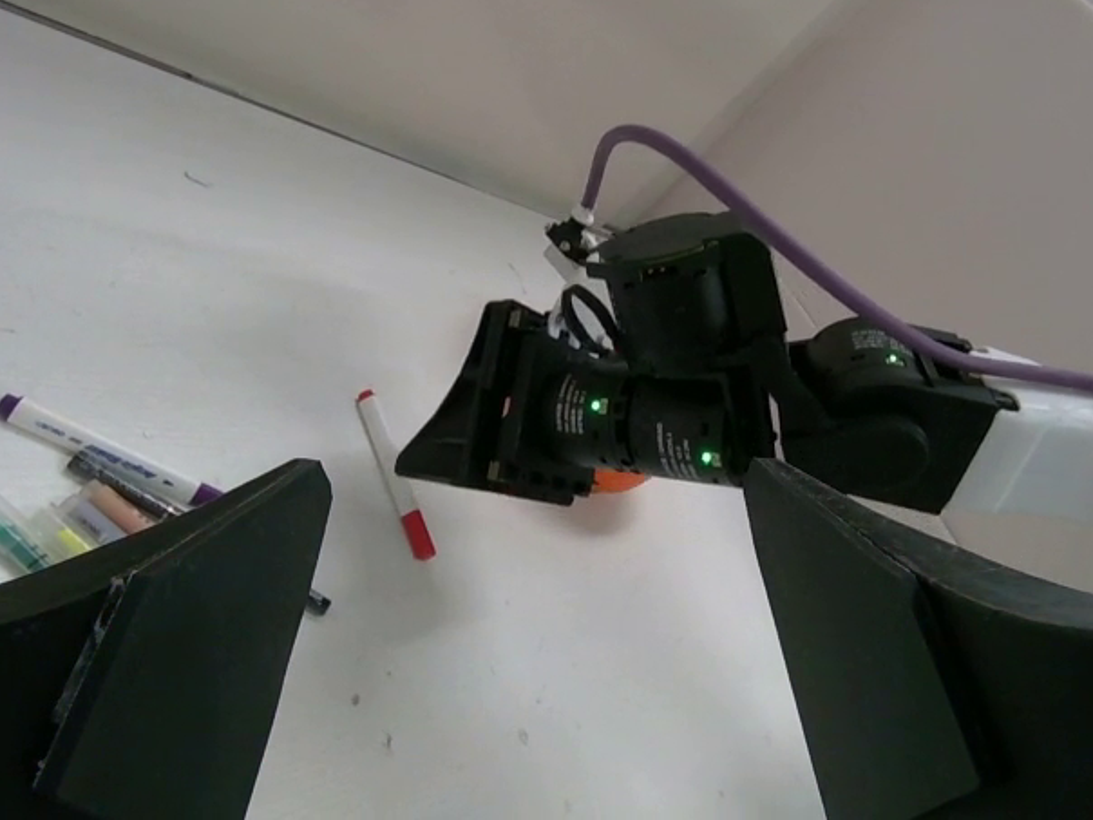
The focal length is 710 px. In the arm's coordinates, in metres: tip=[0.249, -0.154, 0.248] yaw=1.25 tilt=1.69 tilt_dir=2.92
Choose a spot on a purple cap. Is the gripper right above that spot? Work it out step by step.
Purple cap: at (8, 402)
Spot straight below the gripper: (144, 798)
Gap right in the image ≈ -0.123 m
Gap up in the image ≈ 0.138 m
Image right, in the arm's axes = (cos(yaw), sin(yaw)) = (cos(1.25), sin(1.25)) = (0.315, 0.949)
Image up, in the arm's axes = (-sin(yaw), cos(yaw)) = (-0.949, 0.315)
Move = gap right * image right + gap up * image up = -0.123 * (0.315, 0.949) + 0.138 * (-0.949, 0.315) = (-0.170, -0.073) m
Target = tip + move = (0.249, -0.154) + (-0.170, -0.073) = (0.079, -0.227) m
Distance to move = sqrt((-0.170)^2 + (-0.073)^2) = 0.185 m
Lined up (within 0.02 m)? 0.185 >= 0.02, so no
